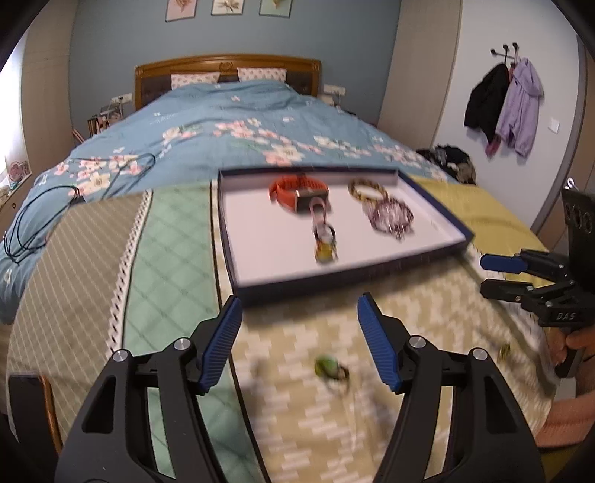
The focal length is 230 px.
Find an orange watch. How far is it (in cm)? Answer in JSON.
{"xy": [292, 197], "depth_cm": 25.4}
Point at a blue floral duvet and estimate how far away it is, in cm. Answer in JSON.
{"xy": [201, 129], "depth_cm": 61.3}
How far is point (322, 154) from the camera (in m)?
0.65
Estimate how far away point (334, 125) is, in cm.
108.4
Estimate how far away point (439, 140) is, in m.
1.64
